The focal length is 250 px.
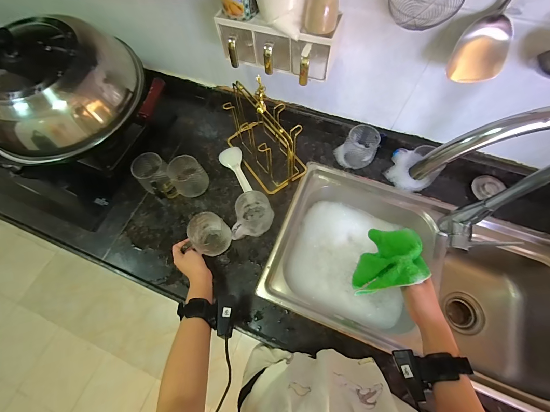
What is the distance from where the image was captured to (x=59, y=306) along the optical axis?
4.084 ft

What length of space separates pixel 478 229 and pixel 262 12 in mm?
722

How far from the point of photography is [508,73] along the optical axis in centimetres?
46.0

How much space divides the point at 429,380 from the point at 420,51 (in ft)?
1.923

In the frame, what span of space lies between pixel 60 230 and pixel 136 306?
0.935 m

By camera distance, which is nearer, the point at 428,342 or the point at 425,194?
the point at 428,342

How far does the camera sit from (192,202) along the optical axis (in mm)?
660

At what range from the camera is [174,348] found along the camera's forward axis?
0.383 meters

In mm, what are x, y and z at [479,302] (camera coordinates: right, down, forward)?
(595, 280, 721)

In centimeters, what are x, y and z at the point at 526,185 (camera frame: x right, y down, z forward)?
(42.8, -3.5, 42.3)

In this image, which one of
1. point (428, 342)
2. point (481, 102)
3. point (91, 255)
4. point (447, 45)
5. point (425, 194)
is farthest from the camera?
point (425, 194)

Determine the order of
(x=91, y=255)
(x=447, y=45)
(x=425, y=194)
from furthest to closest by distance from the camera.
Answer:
(x=425, y=194) > (x=91, y=255) > (x=447, y=45)

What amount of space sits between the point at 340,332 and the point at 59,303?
1.433m

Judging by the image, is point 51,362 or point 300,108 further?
point 51,362

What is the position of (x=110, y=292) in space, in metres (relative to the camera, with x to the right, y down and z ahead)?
(-0.876, 0.460, 1.319)

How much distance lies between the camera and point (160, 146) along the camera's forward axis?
74.0 cm

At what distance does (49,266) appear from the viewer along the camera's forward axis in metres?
1.306

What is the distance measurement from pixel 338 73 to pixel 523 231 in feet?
2.028

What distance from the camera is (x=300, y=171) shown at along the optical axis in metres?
0.702

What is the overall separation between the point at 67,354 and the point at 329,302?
129.6 cm

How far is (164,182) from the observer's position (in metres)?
0.626

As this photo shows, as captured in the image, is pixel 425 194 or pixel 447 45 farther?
pixel 425 194

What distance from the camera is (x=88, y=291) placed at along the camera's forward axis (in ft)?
4.252
